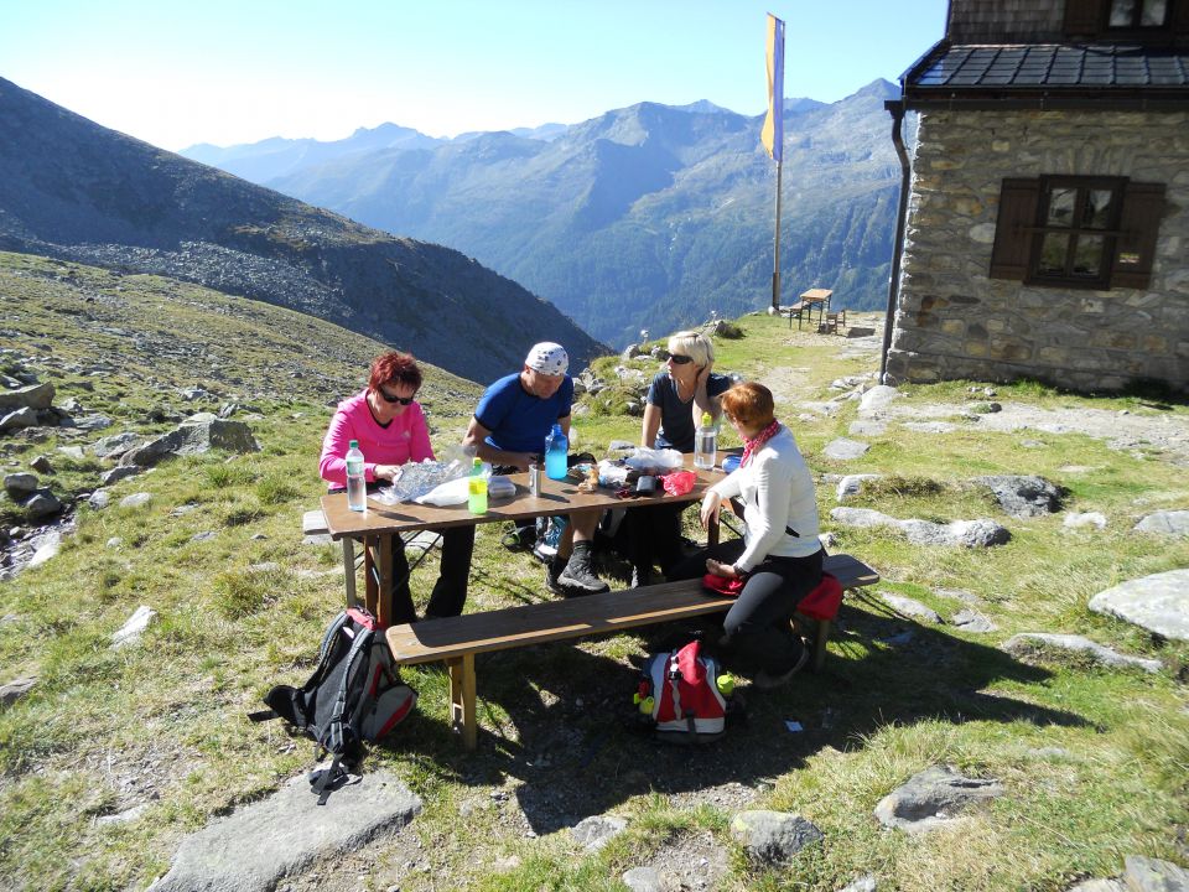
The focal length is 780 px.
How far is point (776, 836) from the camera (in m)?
3.254
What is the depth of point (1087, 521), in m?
6.816
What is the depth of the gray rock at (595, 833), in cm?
357.0
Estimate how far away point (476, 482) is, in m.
4.680
